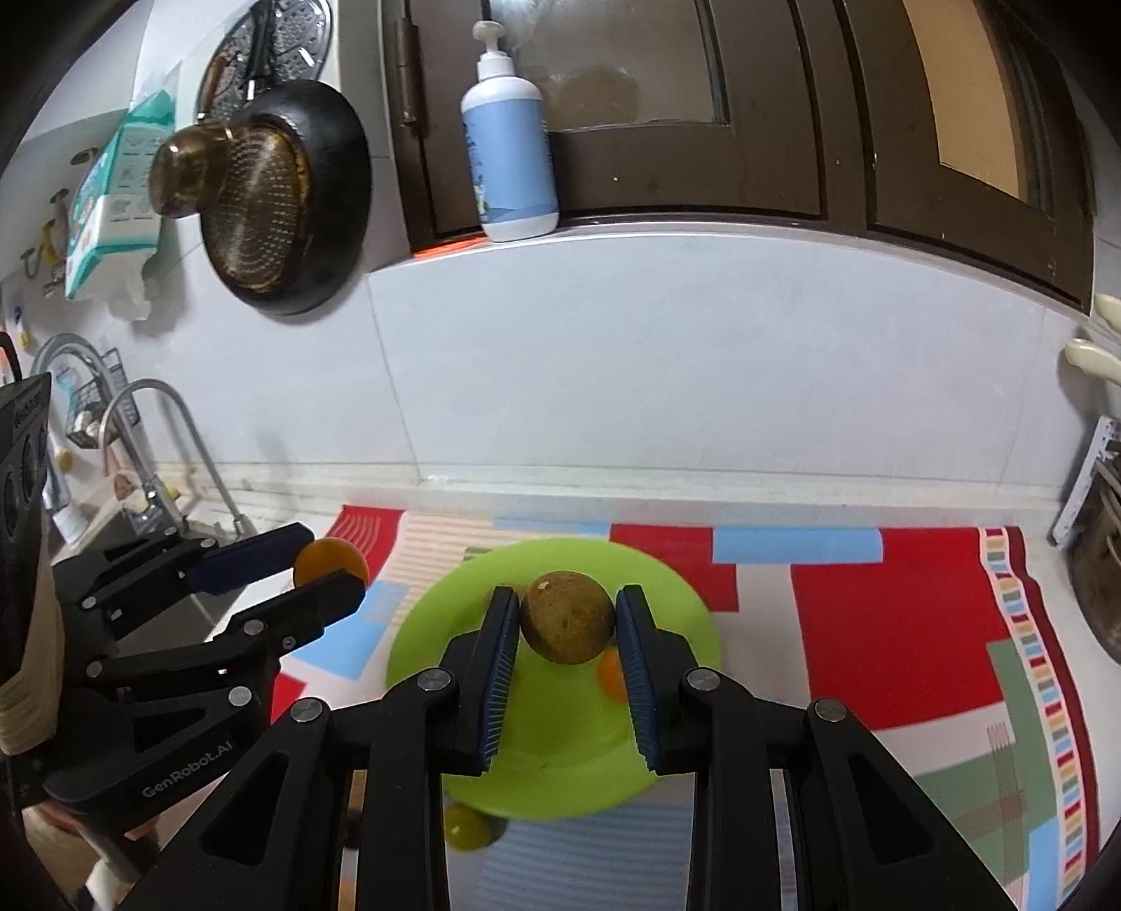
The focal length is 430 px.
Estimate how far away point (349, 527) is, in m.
0.401
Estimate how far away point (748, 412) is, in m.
0.297
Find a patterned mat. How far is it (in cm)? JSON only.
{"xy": [897, 631], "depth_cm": 23.4}
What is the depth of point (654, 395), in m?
0.308
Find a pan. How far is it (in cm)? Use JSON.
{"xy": [281, 197], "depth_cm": 21.7}
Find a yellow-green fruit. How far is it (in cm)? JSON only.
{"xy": [469, 827], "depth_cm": 16.2}
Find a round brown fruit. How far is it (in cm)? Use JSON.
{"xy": [568, 628], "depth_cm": 10.6}
